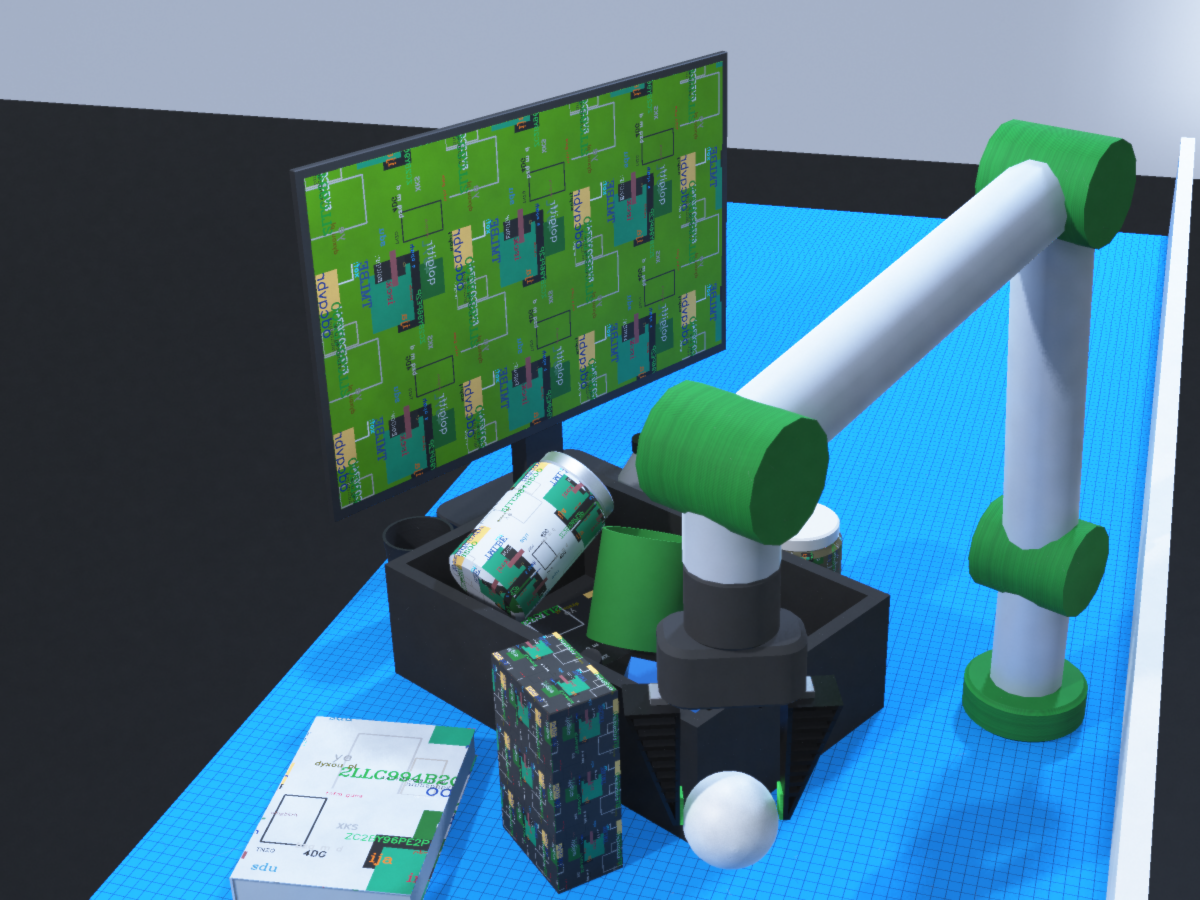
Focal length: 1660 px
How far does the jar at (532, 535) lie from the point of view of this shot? Roughly 4.9ft.
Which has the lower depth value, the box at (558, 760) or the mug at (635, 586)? The box.
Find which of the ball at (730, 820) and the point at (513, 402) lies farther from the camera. The point at (513, 402).
